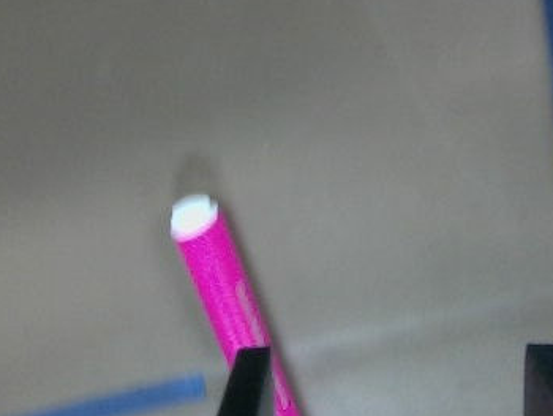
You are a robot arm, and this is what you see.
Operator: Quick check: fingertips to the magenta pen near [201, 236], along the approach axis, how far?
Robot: Moving straight along its axis, the tool tip reaches the level of the magenta pen near [201, 236] after 10.2 cm.
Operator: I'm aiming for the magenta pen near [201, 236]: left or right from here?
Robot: The magenta pen near [201, 236] lies to the gripper's left.
